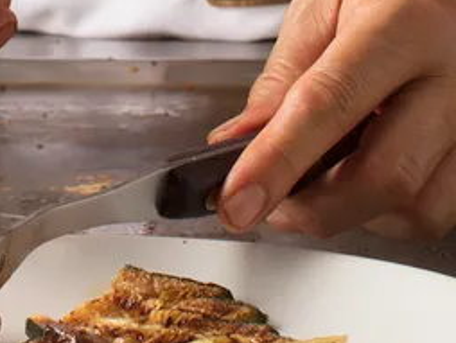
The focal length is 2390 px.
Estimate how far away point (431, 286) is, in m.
0.841
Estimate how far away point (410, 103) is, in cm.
95.3
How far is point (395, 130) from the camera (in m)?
0.953
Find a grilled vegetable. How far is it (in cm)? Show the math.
Position in the image: (164, 333)
Edge pixels: (26, 333), (277, 333)
Size in pixels = 277 - 26 = 251 px
Real size ≈ 8.6 cm
Distance from the camera = focal length * real size / size in pixels = 2390 * 8.6 / 251 = 81.9 cm
